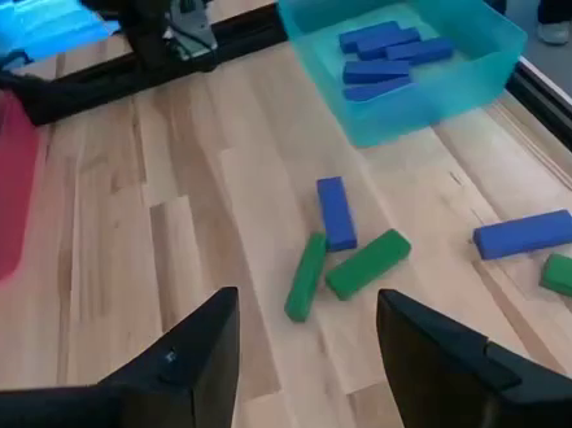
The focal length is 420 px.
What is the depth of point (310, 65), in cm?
49.4
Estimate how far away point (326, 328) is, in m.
0.34
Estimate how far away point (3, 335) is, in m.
0.40
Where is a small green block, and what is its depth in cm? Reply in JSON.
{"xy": [309, 270], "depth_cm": 35.6}
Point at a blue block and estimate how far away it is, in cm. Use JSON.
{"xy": [542, 231], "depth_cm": 33.5}
